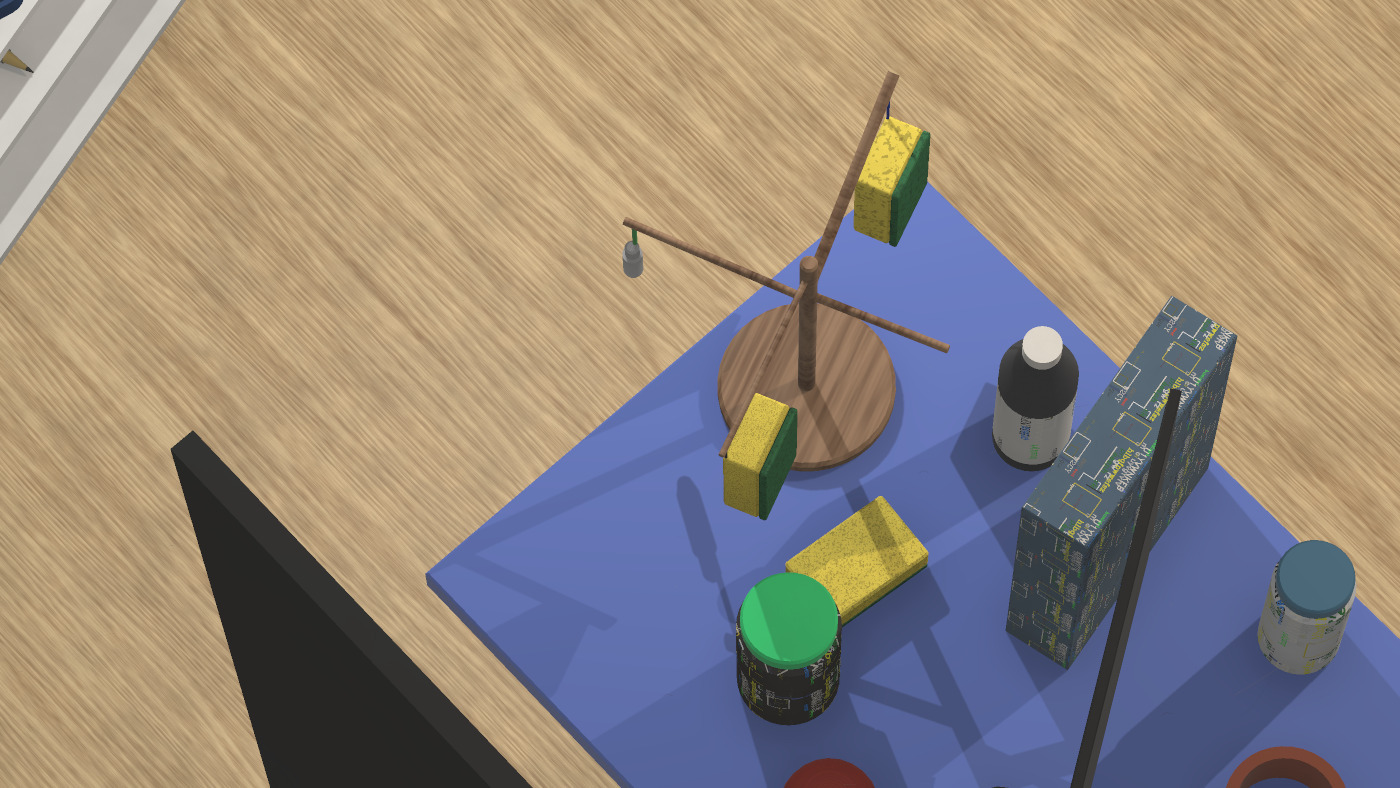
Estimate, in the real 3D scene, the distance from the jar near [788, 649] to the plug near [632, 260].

Around 0.34m

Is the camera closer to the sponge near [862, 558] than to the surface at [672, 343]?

Yes

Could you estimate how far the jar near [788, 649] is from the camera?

Around 3.78m

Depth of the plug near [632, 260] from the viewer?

Around 3.90m

